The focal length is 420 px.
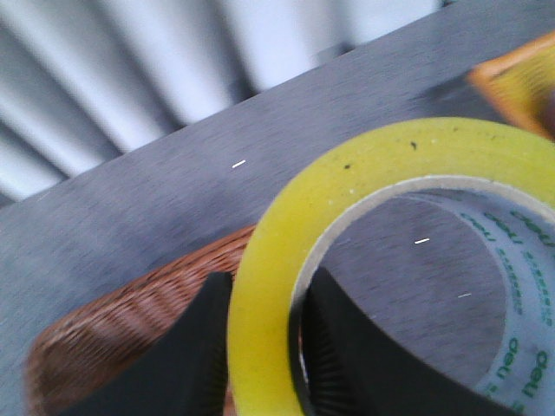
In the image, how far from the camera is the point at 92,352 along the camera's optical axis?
0.36 metres

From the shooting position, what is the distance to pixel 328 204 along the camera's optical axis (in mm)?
98

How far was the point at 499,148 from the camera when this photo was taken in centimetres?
9.8

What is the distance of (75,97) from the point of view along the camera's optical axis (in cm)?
45.7

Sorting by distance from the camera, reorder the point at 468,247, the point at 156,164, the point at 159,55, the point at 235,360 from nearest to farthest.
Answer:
the point at 235,360, the point at 468,247, the point at 159,55, the point at 156,164

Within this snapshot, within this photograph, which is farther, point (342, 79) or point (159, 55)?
point (342, 79)

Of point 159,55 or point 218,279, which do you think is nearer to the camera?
point 218,279

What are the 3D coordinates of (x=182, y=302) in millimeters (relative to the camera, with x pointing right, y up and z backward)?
(-82, -98, -367)

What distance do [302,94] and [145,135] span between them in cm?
19.8

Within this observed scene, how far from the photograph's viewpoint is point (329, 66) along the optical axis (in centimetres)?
53.4

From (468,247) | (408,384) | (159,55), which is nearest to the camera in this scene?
(408,384)

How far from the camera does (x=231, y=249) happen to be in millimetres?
353

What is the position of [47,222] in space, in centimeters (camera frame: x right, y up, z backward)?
(-26.8, -3.9, -49.7)

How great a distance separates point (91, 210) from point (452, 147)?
47.2 centimetres

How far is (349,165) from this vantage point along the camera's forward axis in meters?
0.10

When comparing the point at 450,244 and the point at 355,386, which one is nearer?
the point at 355,386

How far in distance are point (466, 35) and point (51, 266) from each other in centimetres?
54.4

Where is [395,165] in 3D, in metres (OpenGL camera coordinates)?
(0.027, 0.005, -0.098)

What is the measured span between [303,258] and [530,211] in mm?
56

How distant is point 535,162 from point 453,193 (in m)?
0.02

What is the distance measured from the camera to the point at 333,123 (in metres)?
0.49

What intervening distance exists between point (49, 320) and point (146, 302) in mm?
144

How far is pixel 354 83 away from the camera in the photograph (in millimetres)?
511
